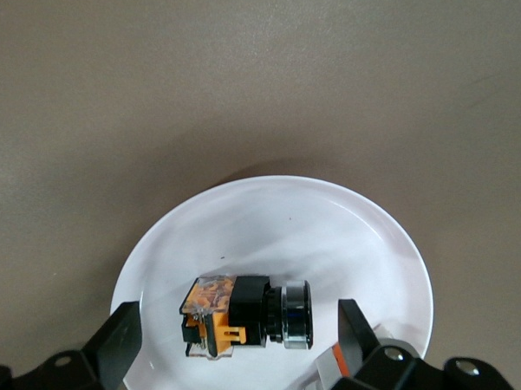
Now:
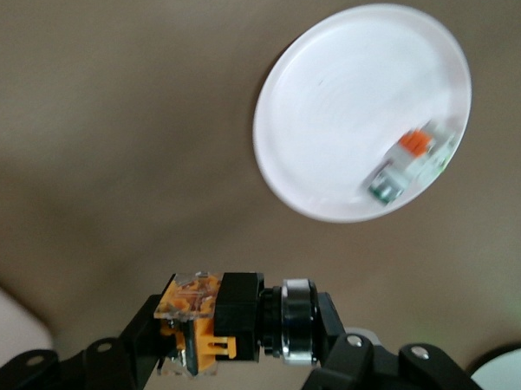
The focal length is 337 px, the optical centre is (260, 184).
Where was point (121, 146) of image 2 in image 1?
out of view
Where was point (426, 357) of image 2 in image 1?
on the gripper
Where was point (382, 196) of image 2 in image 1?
out of view
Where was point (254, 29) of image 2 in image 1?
[132, 178]
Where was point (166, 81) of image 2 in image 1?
[0, 227]
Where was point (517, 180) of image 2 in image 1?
out of view
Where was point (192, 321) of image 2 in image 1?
moved
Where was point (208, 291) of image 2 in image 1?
moved
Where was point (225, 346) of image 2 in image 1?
moved
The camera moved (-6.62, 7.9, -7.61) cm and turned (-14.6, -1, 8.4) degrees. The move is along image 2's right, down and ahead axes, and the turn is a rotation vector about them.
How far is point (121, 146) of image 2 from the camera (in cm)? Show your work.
In image 1: out of view, so can't triangulate
Depth ≈ 28.8 cm
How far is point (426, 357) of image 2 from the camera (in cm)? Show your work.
In image 1: it moves with the camera, so can't triangulate
Depth ≈ 9.9 cm
